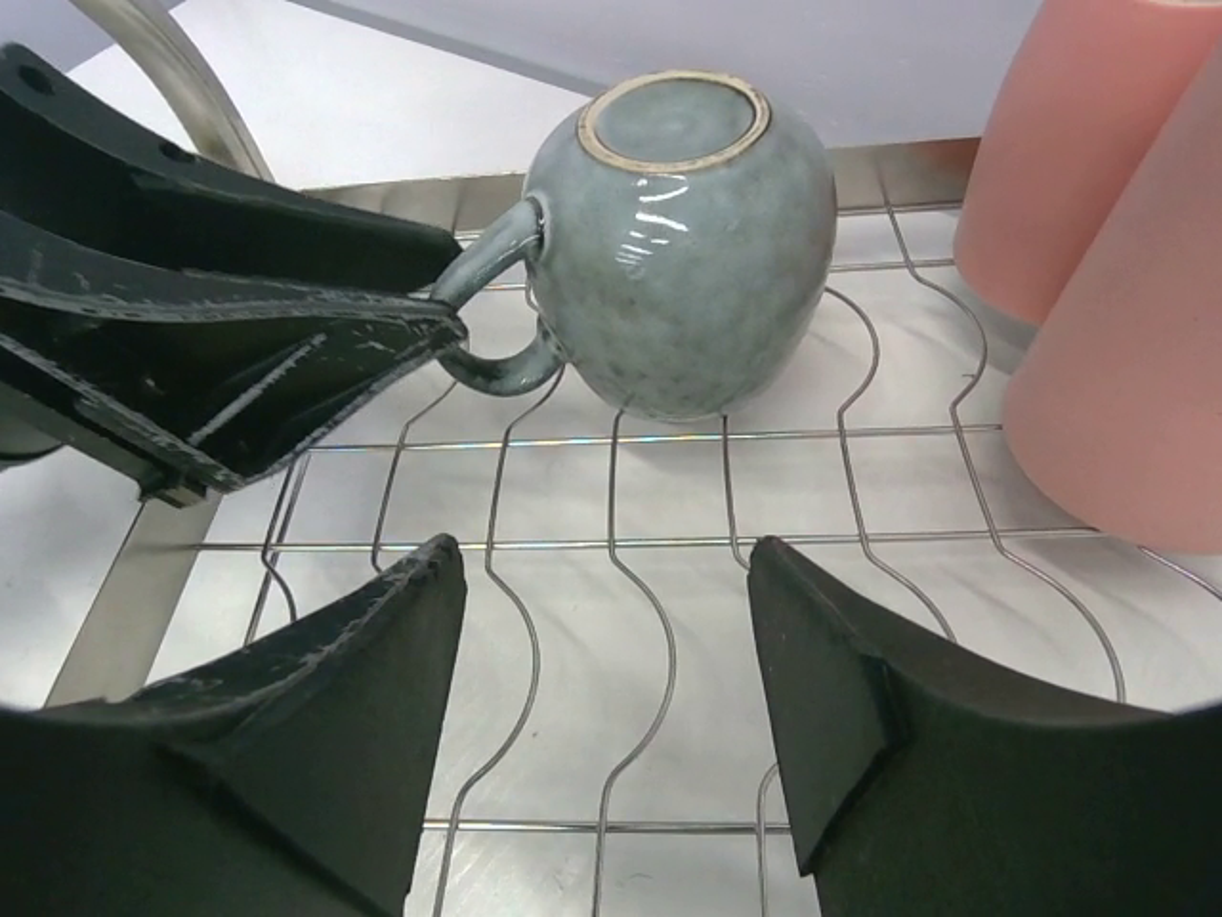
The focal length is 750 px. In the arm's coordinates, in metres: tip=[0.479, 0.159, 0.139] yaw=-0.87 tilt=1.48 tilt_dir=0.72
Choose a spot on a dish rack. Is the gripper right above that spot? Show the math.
Dish rack: at (604, 784)
Where the gripper would land: (669, 718)
Offset right in the image ≈ -0.022 m
Offset up in the image ≈ -0.020 m
Image right, in the arm's axes = (cos(yaw), sin(yaw)) = (cos(-0.87), sin(-0.87)) = (0.645, -0.764)
Image up, in the arm's axes = (-sin(yaw), cos(yaw)) = (0.764, 0.645)
Move = offset right * image right + offset up * image up = -0.022 * (0.645, -0.764) + (-0.020) * (0.764, 0.645) = (-0.029, 0.004) m
Goal = tip + move = (0.479, 0.159) + (-0.029, 0.004) = (0.450, 0.163) m
Length of the move = sqrt((-0.029)^2 + 0.004^2) = 0.029 m
Lined up (within 0.02 m)? 0.029 >= 0.02, so no
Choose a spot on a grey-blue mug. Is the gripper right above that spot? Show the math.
Grey-blue mug: at (673, 220)
Where the gripper would land: (669, 718)
Offset right in the image ≈ 0.017 m
Offset up in the image ≈ 0.092 m
Image right, in the arm's axes = (cos(yaw), sin(yaw)) = (cos(-0.87), sin(-0.87)) = (0.645, -0.764)
Image up, in the arm's axes = (-sin(yaw), cos(yaw)) = (0.764, 0.645)
Move = offset right * image right + offset up * image up = 0.017 * (0.645, -0.764) + 0.092 * (0.764, 0.645) = (0.081, 0.046) m
Goal = tip + move = (0.479, 0.159) + (0.081, 0.046) = (0.560, 0.205) m
Length of the move = sqrt(0.081^2 + 0.046^2) = 0.093 m
Lined up (within 0.02 m)? 0.093 >= 0.02, so no
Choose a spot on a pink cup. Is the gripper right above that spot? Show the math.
Pink cup: at (1100, 71)
Where the gripper would land: (669, 718)
Offset right in the image ≈ 0.131 m
Offset up in the image ≈ 0.123 m
Image right, in the arm's axes = (cos(yaw), sin(yaw)) = (cos(-0.87), sin(-0.87)) = (0.645, -0.764)
Image up, in the arm's axes = (-sin(yaw), cos(yaw)) = (0.764, 0.645)
Move = offset right * image right + offset up * image up = 0.131 * (0.645, -0.764) + 0.123 * (0.764, 0.645) = (0.178, -0.021) m
Goal = tip + move = (0.479, 0.159) + (0.178, -0.021) = (0.657, 0.138) m
Length of the move = sqrt(0.178^2 + (-0.021)^2) = 0.179 m
Lined up (within 0.02 m)? 0.179 >= 0.02, so no
